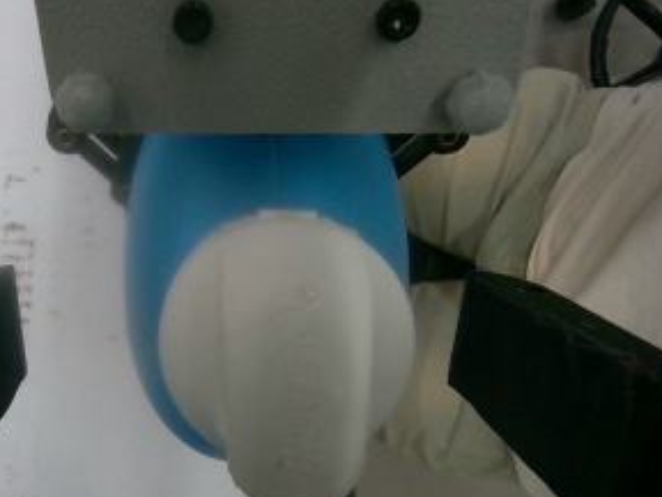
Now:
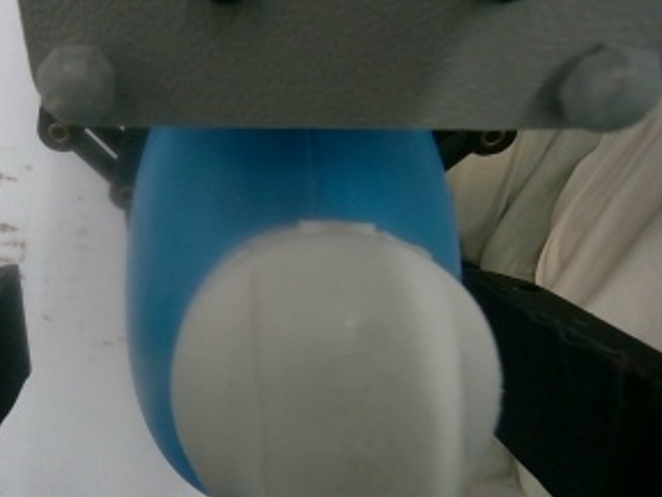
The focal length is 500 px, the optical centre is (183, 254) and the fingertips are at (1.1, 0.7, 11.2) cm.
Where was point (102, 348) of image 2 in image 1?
[107, 342]
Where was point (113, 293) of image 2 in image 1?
[118, 289]
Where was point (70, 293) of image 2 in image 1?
[77, 289]
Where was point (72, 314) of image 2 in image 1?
[79, 309]
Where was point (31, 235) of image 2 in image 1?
[39, 234]
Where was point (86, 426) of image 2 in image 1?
[92, 418]
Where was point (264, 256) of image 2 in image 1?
[228, 237]
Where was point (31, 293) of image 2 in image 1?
[39, 290]
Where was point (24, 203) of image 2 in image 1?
[32, 203]
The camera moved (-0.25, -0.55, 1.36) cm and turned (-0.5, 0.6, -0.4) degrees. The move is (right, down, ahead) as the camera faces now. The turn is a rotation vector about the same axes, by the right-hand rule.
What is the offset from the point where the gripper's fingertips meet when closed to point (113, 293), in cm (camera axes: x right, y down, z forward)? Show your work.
Match in image 1: (118, 289)
Lens distortion: small
Without the rotation = (118, 289) rotated by (0.5, -0.6, 0.4) degrees = (112, 284)
Disparity in y = 284 - 293 = -9 px, too small to triangulate
Depth by eye ≈ 33.5 cm
Right of the camera = (x - centre x) * depth / focal length = (113 - 183) * 33.5 / 500 = -4.7 cm
Down from the camera = (y - centre y) * depth / focal length = (293 - 254) * 33.5 / 500 = 2.6 cm
Offset = (right, down, depth) - fingertips = (-4.7, 2.6, 33.5) - (1.1, 0.7, 11.2) = (-5.8, 1.9, 22.3) cm
Is that point where the fingertips would close? no
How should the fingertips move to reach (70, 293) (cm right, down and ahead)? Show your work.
Match in image 1: (77, 289)
Lens distortion: small
Without the rotation = (77, 289) rotated by (0.5, -0.6, 0.4) degrees = (71, 284)
Disparity in y = 284 - 293 = -9 px, too small to triangulate
Depth by eye ≈ 33.7 cm
Right of the camera = (x - centre x) * depth / focal length = (70 - 183) * 33.7 / 500 = -7.6 cm
Down from the camera = (y - centre y) * depth / focal length = (293 - 254) * 33.7 / 500 = 2.6 cm
Offset = (right, down, depth) - fingertips = (-7.6, 2.6, 33.7) - (1.1, 0.7, 11.2) = (-8.7, 1.9, 22.5) cm
Is that point where the fingertips would close? no
